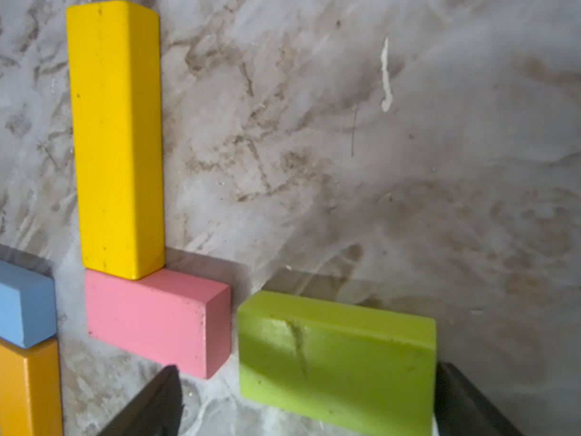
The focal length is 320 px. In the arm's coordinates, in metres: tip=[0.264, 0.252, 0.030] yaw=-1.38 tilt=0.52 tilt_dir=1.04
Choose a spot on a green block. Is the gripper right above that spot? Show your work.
Green block: at (336, 361)
Spot straight below the gripper: (312, 381)
Gap right in the picture ≈ 0.008 m
Gap up in the picture ≈ 0.008 m
Picture right, in the arm's axes = (cos(yaw), sin(yaw)) = (cos(-1.38), sin(-1.38)) = (0.190, -0.982)
Picture up, in the arm's axes = (-sin(yaw), cos(yaw)) = (0.982, 0.190)
Move = gap right · picture right + gap up · picture up = 0.008 · (0.190, -0.982) + 0.008 · (0.982, 0.190) = (0.009, -0.006) m
Goal = tip + move = (0.264, 0.252) + (0.009, -0.006) = (0.273, 0.246) m
Distance to move = √(0.009² + (-0.006)²) = 0.011 m
Lined up (within 0.02 m)? 0.011 < 0.02, so yes
